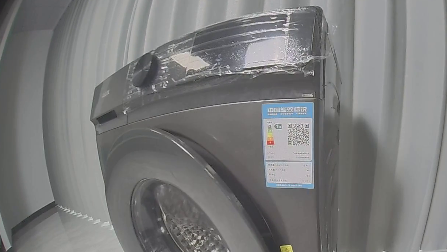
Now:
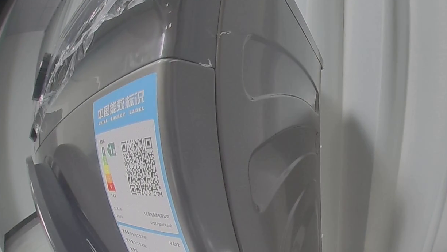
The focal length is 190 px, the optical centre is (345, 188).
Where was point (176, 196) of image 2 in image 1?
[316, 147]
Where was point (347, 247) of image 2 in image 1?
[355, 226]
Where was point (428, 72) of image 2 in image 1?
[420, 84]
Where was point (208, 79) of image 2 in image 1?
[325, 108]
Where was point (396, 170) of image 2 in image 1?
[395, 162]
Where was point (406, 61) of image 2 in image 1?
[402, 76]
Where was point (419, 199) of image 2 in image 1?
[414, 185]
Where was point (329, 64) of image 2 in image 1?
[343, 78]
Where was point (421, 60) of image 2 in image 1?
[415, 74]
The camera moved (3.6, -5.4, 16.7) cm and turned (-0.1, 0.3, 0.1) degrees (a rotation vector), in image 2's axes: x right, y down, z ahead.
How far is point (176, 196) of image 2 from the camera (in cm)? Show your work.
Match in image 1: (316, 147)
Lens distortion: too large to triangulate
Depth ~ 6.5 cm
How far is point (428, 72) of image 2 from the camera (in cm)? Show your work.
Match in image 1: (420, 84)
Lens distortion: too large to triangulate
Depth ~ 52.8 cm
